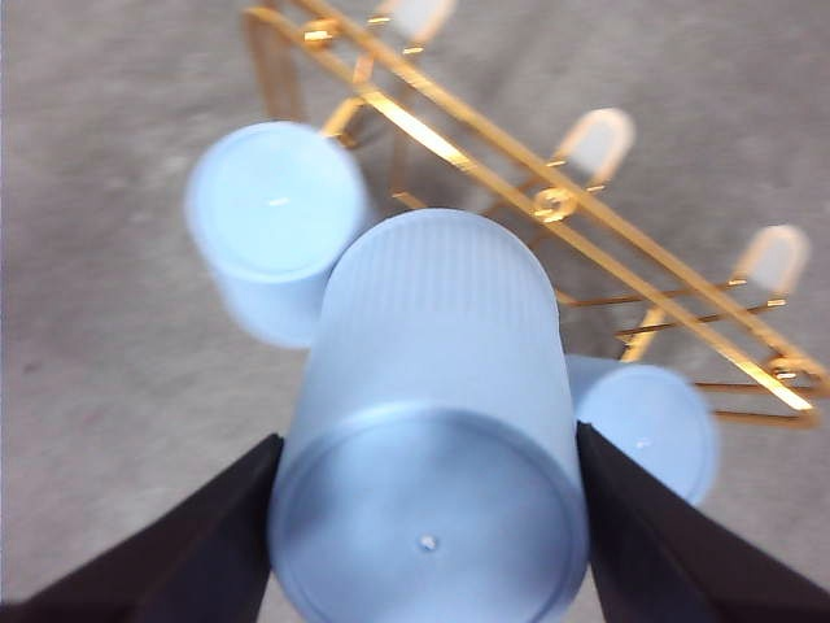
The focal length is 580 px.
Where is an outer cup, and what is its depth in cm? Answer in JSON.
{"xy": [428, 502], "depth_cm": 9.3}
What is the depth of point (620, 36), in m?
0.375
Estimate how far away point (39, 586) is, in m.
0.313
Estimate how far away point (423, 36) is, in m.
0.215
